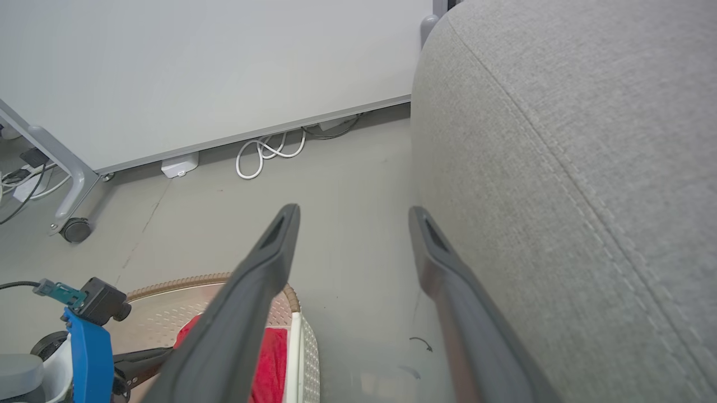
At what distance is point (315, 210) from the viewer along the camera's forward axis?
1.943ft

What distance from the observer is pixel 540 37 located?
184 millimetres

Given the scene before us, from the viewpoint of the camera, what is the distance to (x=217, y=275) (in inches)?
13.47

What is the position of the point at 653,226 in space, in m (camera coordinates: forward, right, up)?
(0.097, 0.112, -0.010)

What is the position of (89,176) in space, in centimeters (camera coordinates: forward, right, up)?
(73.1, -74.1, 6.2)

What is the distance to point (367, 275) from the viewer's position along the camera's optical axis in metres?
0.475

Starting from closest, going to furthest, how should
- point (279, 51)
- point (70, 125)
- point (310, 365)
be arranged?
point (310, 365)
point (279, 51)
point (70, 125)

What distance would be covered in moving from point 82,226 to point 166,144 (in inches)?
11.72

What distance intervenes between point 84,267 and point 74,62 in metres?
0.455

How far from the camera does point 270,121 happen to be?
2.244 ft

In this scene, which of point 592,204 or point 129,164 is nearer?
point 592,204

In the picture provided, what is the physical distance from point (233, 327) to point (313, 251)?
0.473m

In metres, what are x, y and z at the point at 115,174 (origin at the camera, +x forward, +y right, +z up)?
(0.848, -0.767, 0.078)

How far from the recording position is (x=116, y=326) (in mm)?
348

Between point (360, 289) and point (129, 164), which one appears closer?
point (360, 289)

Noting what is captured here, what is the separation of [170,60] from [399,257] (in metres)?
0.607

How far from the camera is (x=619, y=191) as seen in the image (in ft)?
0.360

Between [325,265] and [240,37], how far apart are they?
475mm

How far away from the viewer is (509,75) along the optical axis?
0.182 metres

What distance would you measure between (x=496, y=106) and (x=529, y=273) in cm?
10.8

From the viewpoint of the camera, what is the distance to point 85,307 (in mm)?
226

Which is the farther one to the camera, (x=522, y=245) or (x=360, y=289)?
(x=360, y=289)

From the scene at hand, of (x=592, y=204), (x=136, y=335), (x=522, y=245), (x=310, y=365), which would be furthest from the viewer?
(x=136, y=335)
